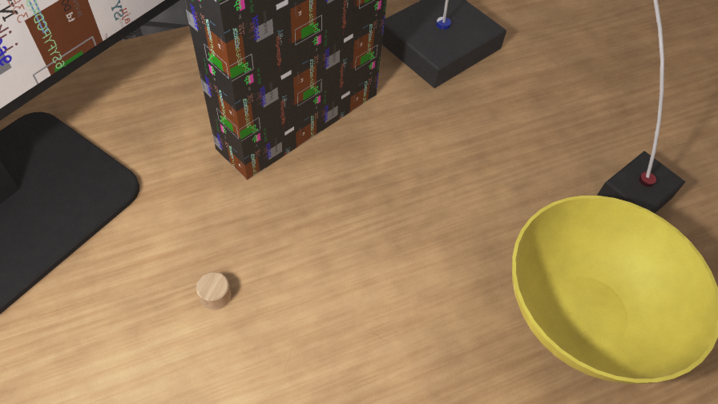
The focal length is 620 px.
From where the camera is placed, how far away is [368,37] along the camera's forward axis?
624 millimetres

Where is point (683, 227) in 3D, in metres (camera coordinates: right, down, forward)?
(0.332, 0.026, 0.633)

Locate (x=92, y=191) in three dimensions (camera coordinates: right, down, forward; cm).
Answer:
(-26.1, -1.1, 60.6)

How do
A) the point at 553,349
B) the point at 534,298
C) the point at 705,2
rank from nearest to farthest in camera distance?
the point at 553,349 < the point at 534,298 < the point at 705,2

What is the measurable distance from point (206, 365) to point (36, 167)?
0.276m

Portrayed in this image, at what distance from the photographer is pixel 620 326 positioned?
562mm

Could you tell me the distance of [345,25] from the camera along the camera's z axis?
0.584 m

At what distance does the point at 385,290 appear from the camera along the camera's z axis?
574 mm

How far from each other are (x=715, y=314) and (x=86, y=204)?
0.571 meters

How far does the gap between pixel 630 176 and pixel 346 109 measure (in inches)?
11.97

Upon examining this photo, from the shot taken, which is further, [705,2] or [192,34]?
[705,2]

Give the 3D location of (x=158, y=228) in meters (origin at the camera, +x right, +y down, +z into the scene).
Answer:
(-0.194, 0.025, 0.598)

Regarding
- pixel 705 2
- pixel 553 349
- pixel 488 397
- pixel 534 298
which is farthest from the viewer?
pixel 705 2

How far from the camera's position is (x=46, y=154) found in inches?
24.75

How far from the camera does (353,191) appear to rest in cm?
63.5

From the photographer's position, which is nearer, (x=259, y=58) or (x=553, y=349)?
(x=553, y=349)

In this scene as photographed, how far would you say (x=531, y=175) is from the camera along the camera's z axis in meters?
0.660

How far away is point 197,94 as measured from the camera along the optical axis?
2.296ft

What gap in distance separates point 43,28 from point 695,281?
599 mm

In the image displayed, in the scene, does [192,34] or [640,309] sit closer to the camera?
[192,34]

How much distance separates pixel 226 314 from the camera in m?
0.552

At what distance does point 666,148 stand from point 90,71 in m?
0.659

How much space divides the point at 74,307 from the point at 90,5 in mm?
267
